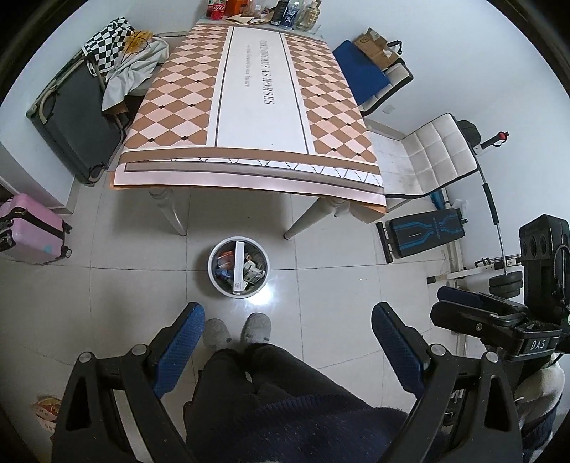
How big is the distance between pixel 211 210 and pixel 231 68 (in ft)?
2.332

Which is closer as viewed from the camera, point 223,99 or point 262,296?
point 223,99

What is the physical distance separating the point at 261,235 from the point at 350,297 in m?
0.612

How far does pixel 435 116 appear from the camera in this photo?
4.639 feet

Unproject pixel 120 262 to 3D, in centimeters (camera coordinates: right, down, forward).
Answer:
(-82.2, 9.7, 86.8)

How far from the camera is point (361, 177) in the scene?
0.512m

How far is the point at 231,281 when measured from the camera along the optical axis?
0.906 m

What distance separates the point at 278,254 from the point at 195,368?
71.6 centimetres

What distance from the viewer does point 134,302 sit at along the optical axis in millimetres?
851

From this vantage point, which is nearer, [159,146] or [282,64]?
[159,146]

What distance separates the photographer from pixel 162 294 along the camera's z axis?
35.67 inches

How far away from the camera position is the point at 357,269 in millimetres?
1247

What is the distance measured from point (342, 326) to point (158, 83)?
1.347m

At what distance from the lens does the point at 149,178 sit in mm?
363

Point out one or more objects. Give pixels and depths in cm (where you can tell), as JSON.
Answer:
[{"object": "round white trash bin", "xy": [215, 281], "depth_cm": 84.3}, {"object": "long white box", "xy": [237, 267], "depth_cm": 84.3}, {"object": "dark suitcase", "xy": [74, 124]}, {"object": "pink suitcase", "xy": [28, 228]}, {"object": "table", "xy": [249, 106], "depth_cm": 46.9}]

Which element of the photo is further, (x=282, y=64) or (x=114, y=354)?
(x=114, y=354)

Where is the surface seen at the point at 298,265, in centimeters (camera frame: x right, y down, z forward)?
(7.2, 11.6, 113.8)

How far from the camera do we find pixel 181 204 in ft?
3.372
